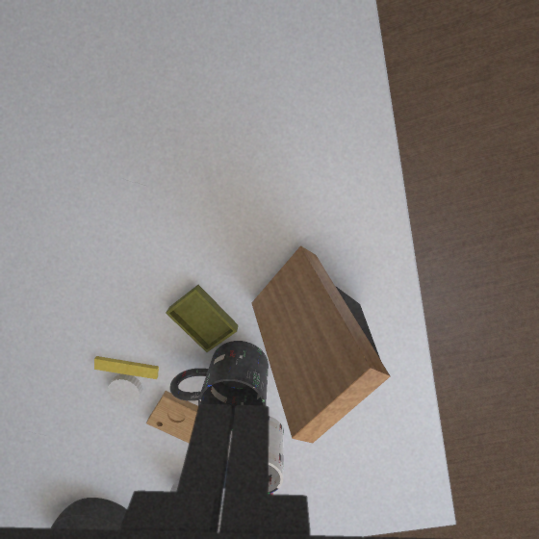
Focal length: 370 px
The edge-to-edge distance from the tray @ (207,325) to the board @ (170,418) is 9.8 centimeters.
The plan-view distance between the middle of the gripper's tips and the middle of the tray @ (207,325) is 14.8 centimeters.
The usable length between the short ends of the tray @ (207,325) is 6.6 centimeters.
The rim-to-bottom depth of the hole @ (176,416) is 0.4 centimeters.
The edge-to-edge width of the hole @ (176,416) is 2.5 centimeters.
